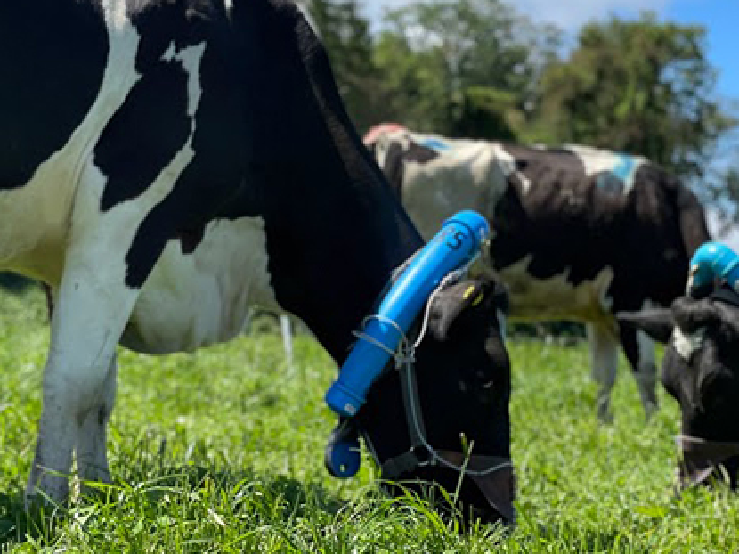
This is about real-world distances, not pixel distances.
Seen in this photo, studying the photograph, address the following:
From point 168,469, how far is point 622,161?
7.88 meters

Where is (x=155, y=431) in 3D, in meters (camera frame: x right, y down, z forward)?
(-1.15, 0.84, 6.63)

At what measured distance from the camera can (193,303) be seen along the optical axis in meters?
4.71

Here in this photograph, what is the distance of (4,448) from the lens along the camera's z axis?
5505 millimetres

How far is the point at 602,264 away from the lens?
11.2 m

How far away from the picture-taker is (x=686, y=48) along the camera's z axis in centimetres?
3364

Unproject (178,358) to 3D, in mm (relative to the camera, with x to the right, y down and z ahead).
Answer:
(-1772, 763, 11445)

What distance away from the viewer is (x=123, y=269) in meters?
4.18

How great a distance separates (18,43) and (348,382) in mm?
1658

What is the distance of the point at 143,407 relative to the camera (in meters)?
8.02

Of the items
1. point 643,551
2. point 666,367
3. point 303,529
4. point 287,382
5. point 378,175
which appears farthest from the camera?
point 287,382

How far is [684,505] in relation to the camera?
18.3 ft

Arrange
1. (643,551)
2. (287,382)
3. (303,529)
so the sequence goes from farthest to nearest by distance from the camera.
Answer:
(287,382), (643,551), (303,529)

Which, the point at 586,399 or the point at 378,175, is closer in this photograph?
the point at 378,175

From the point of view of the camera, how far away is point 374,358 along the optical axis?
456 cm

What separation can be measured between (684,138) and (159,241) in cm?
3096

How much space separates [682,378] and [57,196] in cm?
332

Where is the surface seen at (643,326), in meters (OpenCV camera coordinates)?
(1.40, 0.26, 6.55)

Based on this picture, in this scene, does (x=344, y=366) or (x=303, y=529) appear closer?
(x=303, y=529)

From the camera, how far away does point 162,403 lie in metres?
8.35

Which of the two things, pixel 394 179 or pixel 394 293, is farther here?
pixel 394 179

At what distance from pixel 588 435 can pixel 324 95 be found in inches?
170

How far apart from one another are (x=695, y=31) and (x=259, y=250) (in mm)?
31119
